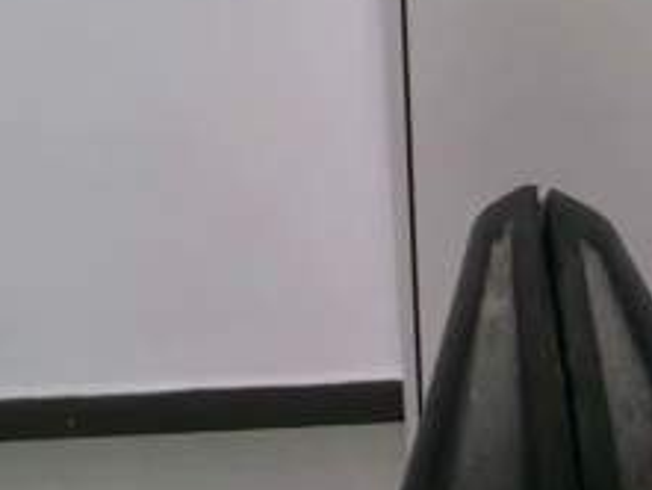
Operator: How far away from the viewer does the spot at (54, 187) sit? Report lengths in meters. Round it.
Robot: 1.05 meters
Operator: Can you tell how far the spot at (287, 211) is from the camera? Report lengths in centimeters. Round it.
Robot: 106 centimeters
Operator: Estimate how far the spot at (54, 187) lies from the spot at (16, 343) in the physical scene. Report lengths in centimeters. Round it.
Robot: 26 centimeters
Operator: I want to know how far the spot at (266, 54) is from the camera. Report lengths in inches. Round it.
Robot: 37 inches
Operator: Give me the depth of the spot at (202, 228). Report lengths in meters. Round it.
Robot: 1.08 meters
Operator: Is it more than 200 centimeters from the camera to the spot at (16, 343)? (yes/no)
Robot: No
